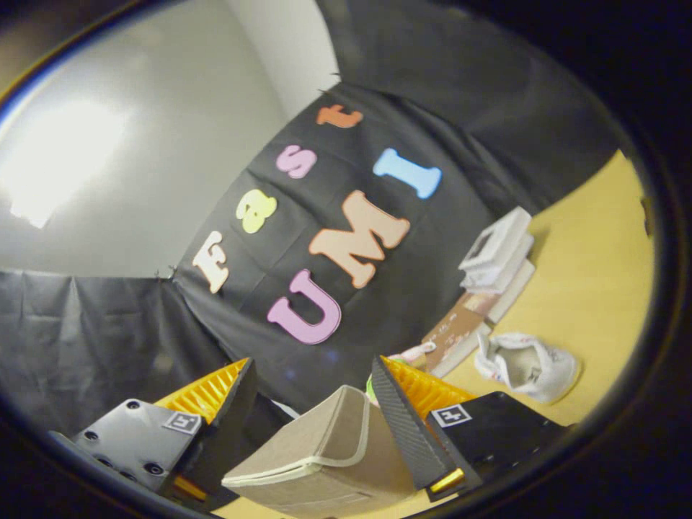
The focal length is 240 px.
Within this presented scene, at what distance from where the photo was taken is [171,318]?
1010 mm

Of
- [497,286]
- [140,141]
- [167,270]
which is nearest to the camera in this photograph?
[497,286]

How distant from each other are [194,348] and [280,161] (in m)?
1.282

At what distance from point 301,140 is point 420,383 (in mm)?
1443

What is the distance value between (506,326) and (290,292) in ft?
3.006

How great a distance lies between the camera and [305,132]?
3.986ft

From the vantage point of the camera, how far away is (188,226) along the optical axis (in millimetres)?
1398

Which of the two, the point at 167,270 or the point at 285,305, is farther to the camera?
the point at 167,270

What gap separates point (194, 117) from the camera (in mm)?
1076

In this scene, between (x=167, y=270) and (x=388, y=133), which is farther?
(x=167, y=270)

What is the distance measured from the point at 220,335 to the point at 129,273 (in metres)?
0.871

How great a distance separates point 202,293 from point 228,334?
35.1 cm

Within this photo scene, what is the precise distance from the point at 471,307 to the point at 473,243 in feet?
1.310

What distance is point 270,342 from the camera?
1.057 metres

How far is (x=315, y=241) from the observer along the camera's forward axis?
1.091 meters

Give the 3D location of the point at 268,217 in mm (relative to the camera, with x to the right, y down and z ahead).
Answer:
(-403, -259, 1181)

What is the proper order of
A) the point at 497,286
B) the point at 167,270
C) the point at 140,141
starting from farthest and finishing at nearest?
1. the point at 167,270
2. the point at 140,141
3. the point at 497,286

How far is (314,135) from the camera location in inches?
47.00

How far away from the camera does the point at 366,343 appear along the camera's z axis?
96.1 cm

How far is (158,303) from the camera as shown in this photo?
3.402 ft

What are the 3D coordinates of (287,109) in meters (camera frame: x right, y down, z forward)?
(-0.440, -1.474, 1.584)

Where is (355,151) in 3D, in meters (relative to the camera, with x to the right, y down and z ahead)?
(0.063, -0.639, 1.101)

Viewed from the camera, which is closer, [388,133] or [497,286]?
[497,286]
